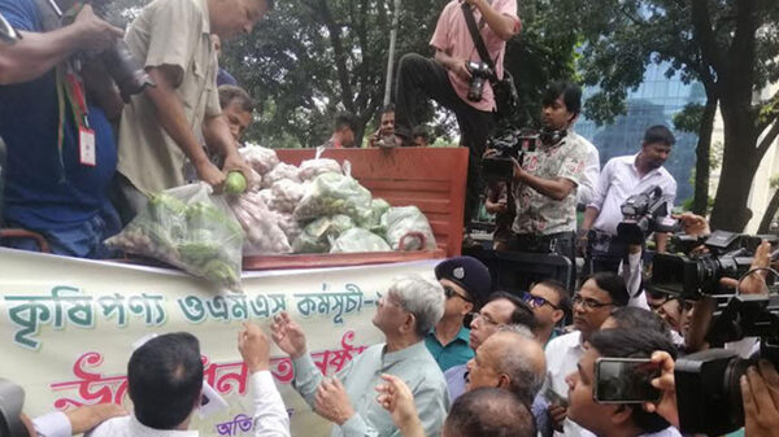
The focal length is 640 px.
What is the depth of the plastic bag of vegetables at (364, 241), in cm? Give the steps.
Opposite edges: (329, 250), (390, 248)
Real size ≈ 28.3 cm
Size in the image = √((390 − 329)² + (250 − 248)²) = 61 px
Distance from the camera = focal length × real size ÷ size in the image = 640 × 28.3 ÷ 61 = 296.9 cm
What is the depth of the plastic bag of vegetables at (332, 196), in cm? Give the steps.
Opposite edges: (294, 209), (372, 202)
Real size ≈ 37.2 cm
Size in the image = √((372 − 294)² + (209 − 202)²) = 78 px
Distance from the camera = focal length × real size ÷ size in the image = 640 × 37.2 ÷ 78 = 305.2 cm
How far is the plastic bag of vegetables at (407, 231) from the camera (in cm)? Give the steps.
Opposite edges: (384, 235), (434, 235)
Real size ≈ 25.0 cm
Size in the image = 434 − 384 = 50 px
Distance from the camera = focal length × real size ÷ size in the image = 640 × 25.0 ÷ 50 = 320.0 cm
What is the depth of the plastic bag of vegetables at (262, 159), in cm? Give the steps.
Opposite edges: (247, 143), (271, 169)
Real size ≈ 18.8 cm
Size in the image = √((271 − 247)² + (169 − 143)²) = 35 px
Distance from the camera = focal length × real size ÷ size in the image = 640 × 18.8 ÷ 35 = 343.8 cm
